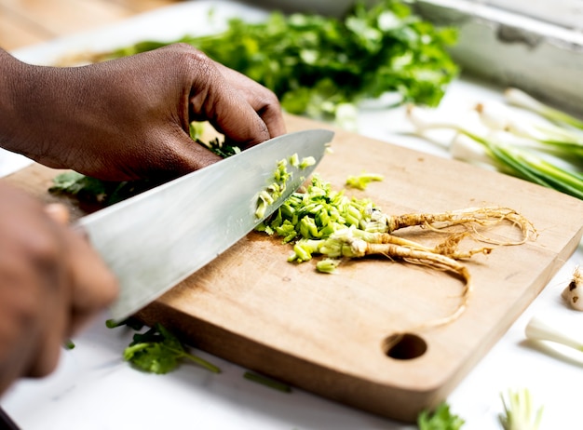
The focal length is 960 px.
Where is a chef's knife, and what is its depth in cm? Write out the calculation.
Pixel: (193, 217)
Edges: (111, 269), (331, 131)
Apparent size = sqrt((331 - 111)**2 + (269 - 131)**2) = 260 px
Physical size ~ 15.5 cm
Distance = focal length * physical size / apparent size = 960 * 15.5 / 260 = 57.2 cm
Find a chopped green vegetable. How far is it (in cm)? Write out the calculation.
Pixel: (160, 352)
Edges: (128, 346), (220, 369)
Apparent size = sqrt((220 - 128)**2 + (369 - 346)**2) = 95 px
Physical size ~ 5.7 cm
Distance = focal length * physical size / apparent size = 960 * 5.7 / 95 = 57.6 cm
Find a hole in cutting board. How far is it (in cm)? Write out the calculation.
Pixel: (404, 346)
Edges: (383, 346), (427, 346)
Apparent size = 427 - 383 = 44 px
Physical size ~ 2.6 cm
Distance = focal length * physical size / apparent size = 960 * 2.6 / 44 = 56.7 cm
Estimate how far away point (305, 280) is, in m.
0.60
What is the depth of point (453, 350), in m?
0.55
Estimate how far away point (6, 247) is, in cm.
43.7
